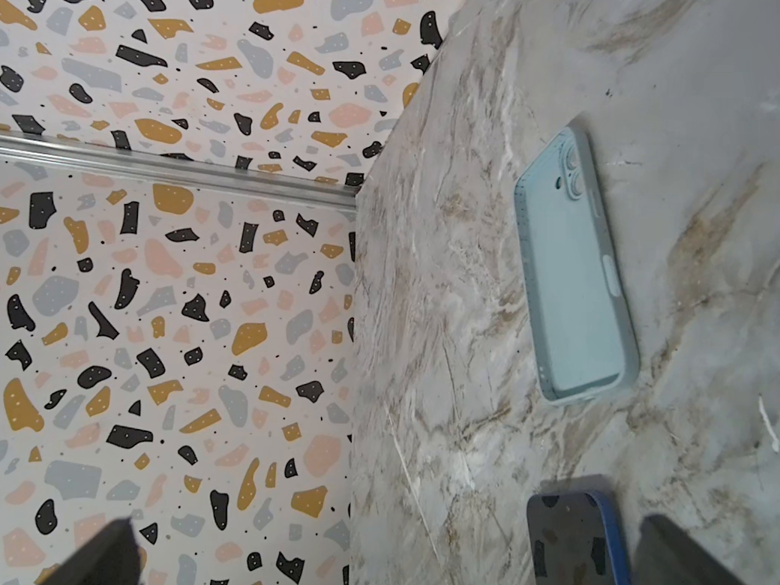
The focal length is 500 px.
Question: For this image, determine the depth of the light-blue case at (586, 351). Reply in plain English.
Answer: About 0.283 m from the camera.

Question: Relative to my fingertips, how far to the side is the light-blue case? Reply in plain English.
Answer: Probably 0.109 m to the right.

